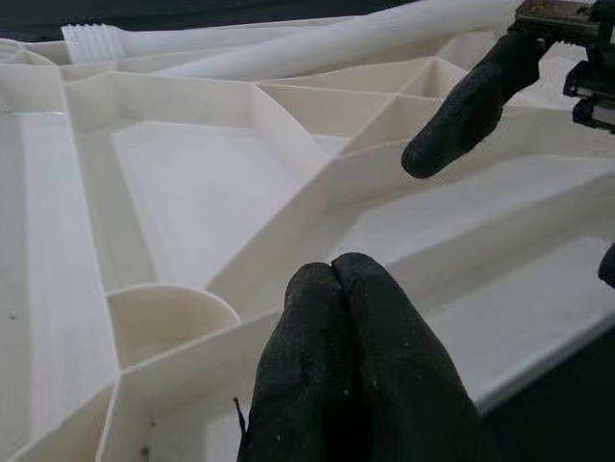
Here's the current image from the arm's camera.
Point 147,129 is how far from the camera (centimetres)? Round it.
33 cm
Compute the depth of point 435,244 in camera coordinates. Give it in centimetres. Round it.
22 cm
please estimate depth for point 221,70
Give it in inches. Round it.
14 in
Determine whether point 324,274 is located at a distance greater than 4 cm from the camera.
yes
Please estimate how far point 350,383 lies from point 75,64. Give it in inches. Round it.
15 in
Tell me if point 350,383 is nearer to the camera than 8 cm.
yes
